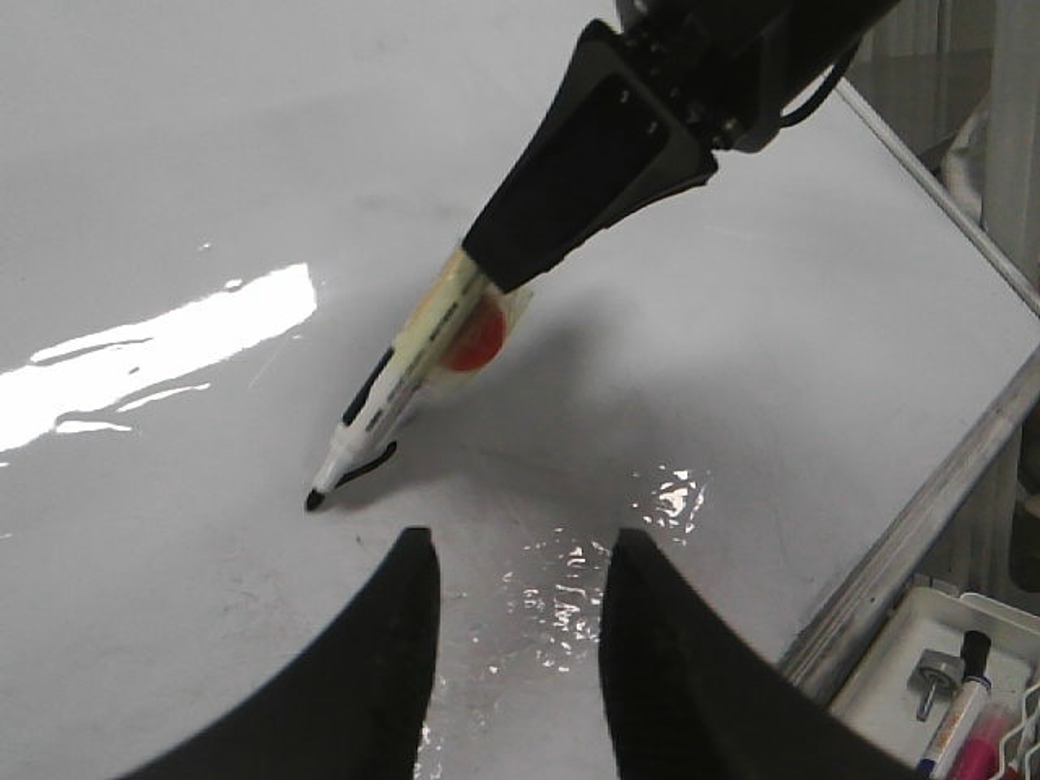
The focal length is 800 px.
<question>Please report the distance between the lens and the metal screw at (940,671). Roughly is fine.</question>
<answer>~0.50 m</answer>
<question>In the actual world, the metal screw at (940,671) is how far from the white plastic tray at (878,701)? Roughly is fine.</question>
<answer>~0.04 m</answer>
